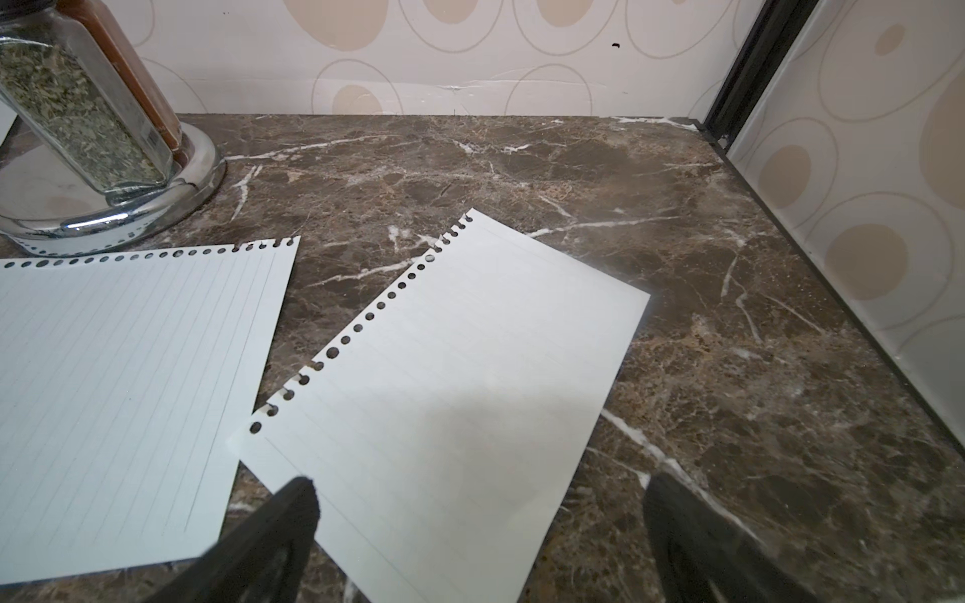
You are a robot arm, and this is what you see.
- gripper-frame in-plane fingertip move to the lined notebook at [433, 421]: left 2.5 centimetres; down 4.0 centimetres
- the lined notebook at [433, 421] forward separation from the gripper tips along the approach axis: 6.4 centimetres
